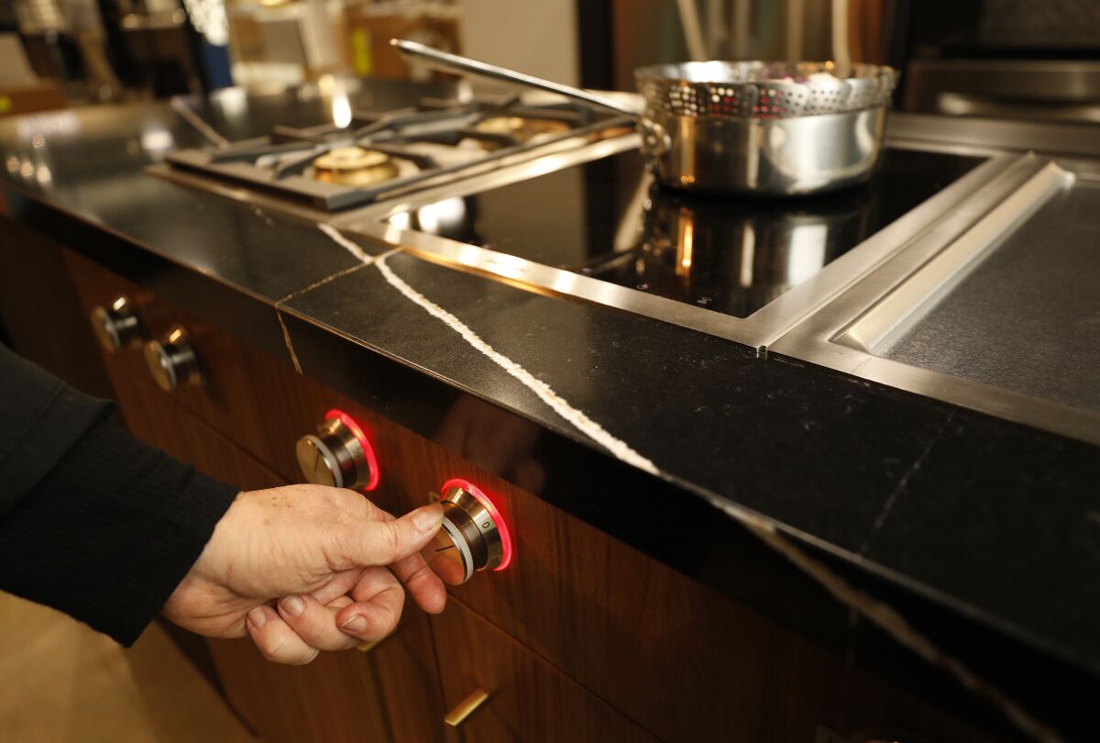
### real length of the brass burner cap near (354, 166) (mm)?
77 millimetres.

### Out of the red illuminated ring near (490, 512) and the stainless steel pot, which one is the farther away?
The stainless steel pot.

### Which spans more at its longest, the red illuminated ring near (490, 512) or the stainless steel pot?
The stainless steel pot.

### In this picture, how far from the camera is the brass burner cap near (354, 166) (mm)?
929 millimetres.

